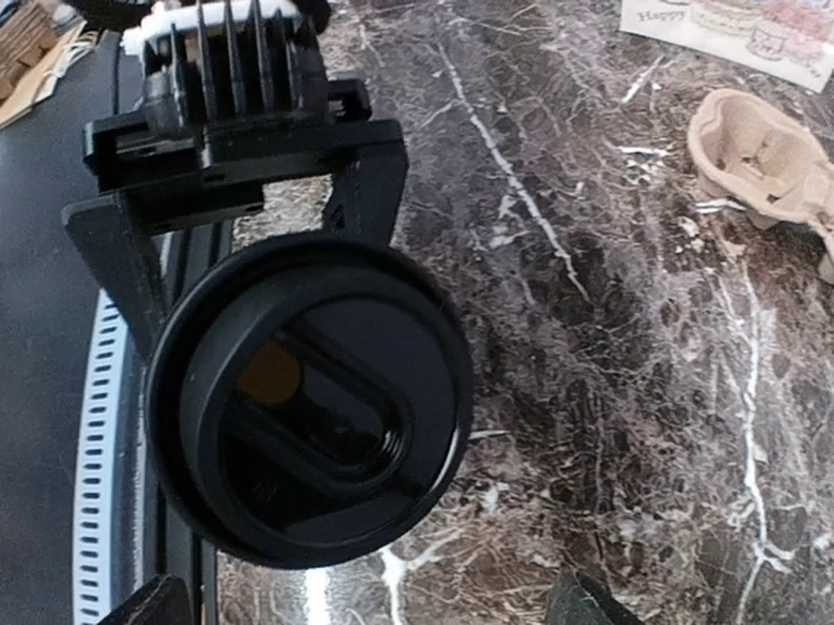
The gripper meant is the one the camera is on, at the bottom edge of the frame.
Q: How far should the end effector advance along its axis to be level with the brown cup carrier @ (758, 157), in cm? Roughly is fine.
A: about 25 centimeters
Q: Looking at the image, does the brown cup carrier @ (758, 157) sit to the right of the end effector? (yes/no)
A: yes
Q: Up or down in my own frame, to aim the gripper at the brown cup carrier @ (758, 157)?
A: up
